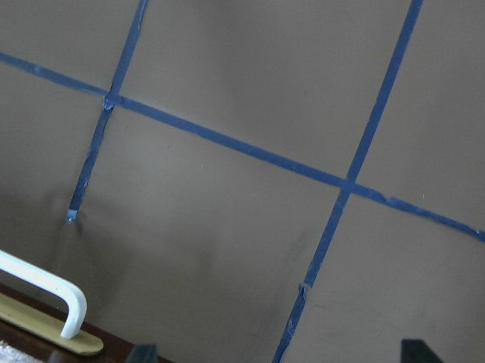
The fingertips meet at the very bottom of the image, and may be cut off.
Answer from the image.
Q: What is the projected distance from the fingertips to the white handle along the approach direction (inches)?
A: 4.0 in
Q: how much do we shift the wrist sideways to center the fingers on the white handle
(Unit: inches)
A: 5.1 in left
